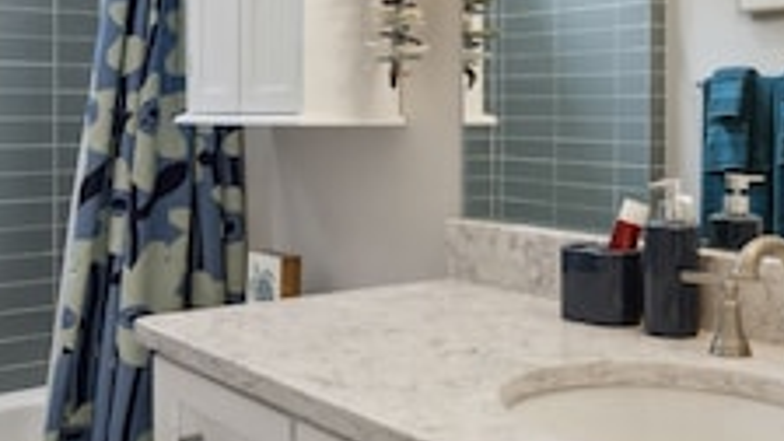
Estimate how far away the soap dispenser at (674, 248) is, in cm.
125.0
